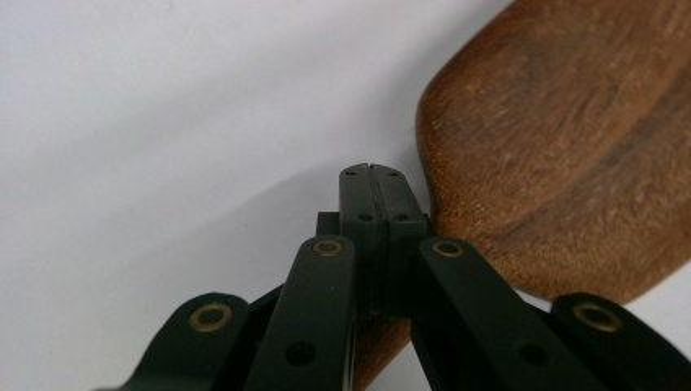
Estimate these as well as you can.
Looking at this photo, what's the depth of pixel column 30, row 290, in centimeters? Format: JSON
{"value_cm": 11.2}
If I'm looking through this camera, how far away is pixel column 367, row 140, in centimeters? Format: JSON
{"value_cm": 12.6}
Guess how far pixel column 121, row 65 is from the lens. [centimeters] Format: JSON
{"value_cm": 12.4}
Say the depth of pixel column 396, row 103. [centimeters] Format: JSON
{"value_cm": 12.9}
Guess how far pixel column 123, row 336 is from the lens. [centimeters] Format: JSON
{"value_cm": 11.2}
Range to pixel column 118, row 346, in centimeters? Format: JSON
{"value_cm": 11.1}
